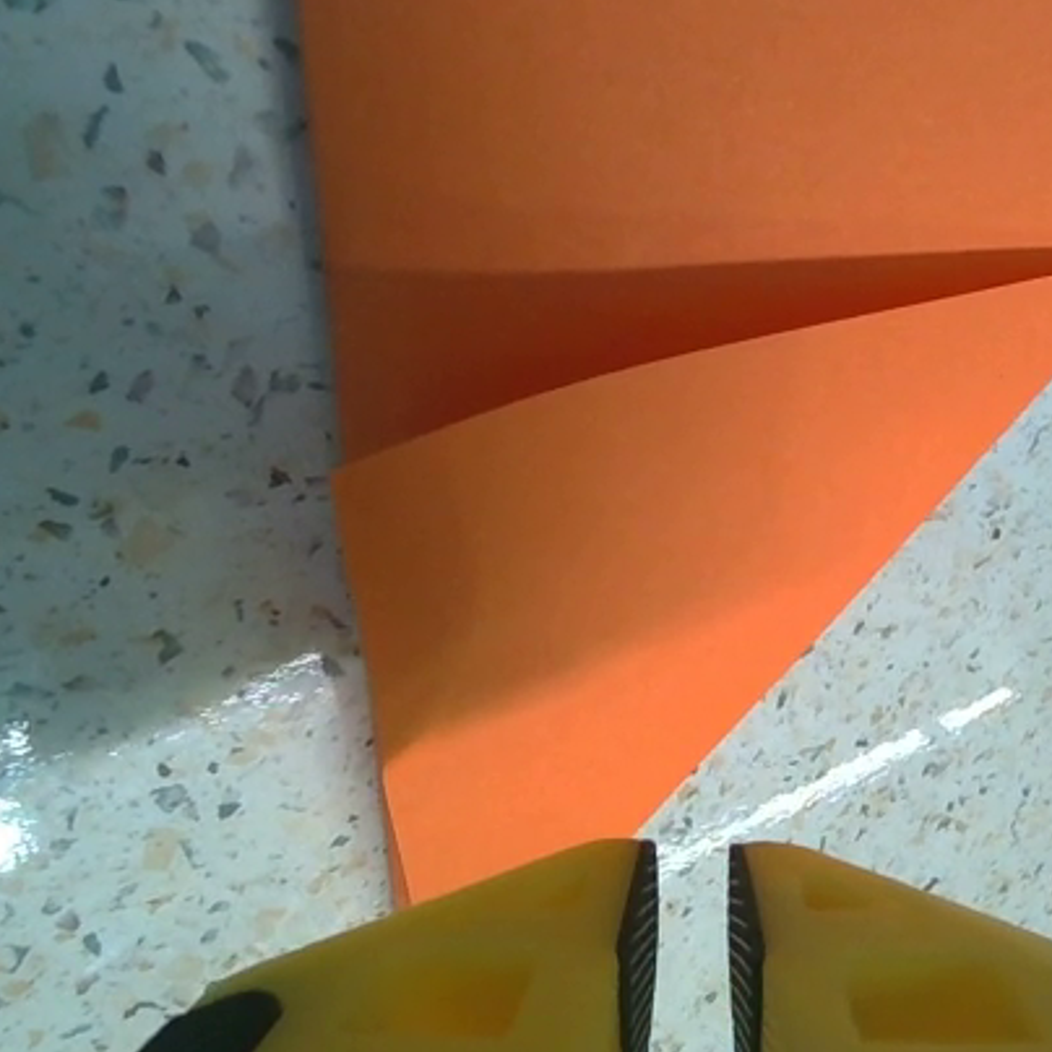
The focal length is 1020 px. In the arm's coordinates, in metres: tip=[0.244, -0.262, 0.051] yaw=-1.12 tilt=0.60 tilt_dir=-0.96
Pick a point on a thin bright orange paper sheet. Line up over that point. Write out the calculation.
Thin bright orange paper sheet: at (735, 196)
Spot straight below the gripper: (521, 703)
Gap right in the picture ~ 0.030 m
Gap up in the picture ~ 0.057 m
Picture right, in the arm's axes = (cos(yaw), sin(yaw)) = (cos(-1.12), sin(-1.12)) = (0.436, -0.900)
Picture up, in the arm's axes = (-sin(yaw), cos(yaw)) = (0.900, 0.436)
Move = gap right * picture right + gap up * picture up = 0.030 * (0.436, -0.900) + 0.057 * (0.900, 0.436) = (0.064, -0.002) m
Goal = tip + move = (0.244, -0.262) + (0.064, -0.002) = (0.308, -0.264) m
Length of the move = sqrt(0.064**2 + (-0.002)**2) = 0.064 m
Lined up to begin with (within 0.02 m)? 0.064 >= 0.02, so no
